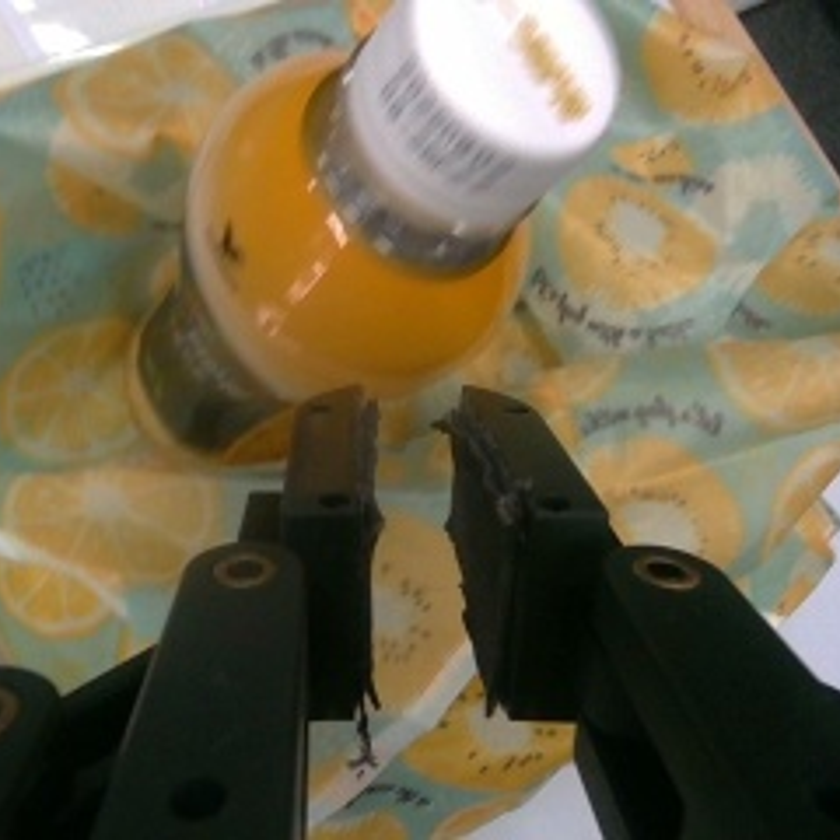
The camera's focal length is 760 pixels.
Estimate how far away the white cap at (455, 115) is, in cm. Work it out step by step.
Actual size ≈ 3.2 cm
Edge pixels: (348, 115), (610, 115)
Size in pixels = 610 − 348 = 262 px
Depth = focal length × actual size ÷ size in pixels = 760 × 3.2 ÷ 262 = 9.3 cm
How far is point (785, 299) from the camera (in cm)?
22.1
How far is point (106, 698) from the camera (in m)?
0.065
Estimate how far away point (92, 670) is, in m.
0.177
